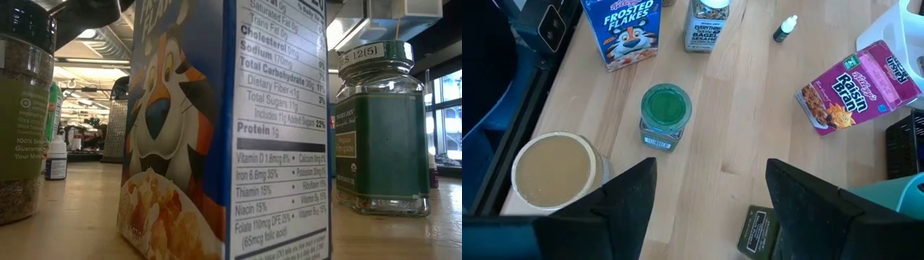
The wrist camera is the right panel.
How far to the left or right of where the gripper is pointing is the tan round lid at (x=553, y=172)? Estimate: 11.3 cm to the left.
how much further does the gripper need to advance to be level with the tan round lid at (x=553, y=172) Something like 5.5 cm.
